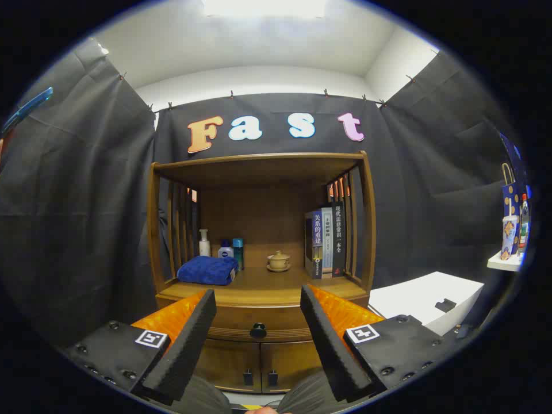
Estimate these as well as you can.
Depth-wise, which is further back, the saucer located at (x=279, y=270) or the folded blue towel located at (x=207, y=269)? saucer
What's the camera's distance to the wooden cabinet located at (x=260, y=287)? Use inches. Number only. 24.0
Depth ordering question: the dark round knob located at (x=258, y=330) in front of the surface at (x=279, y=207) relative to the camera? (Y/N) Y
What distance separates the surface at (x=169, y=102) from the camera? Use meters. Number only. 1.799
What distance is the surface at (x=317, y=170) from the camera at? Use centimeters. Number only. 67.3
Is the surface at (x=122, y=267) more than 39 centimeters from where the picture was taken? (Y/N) Y
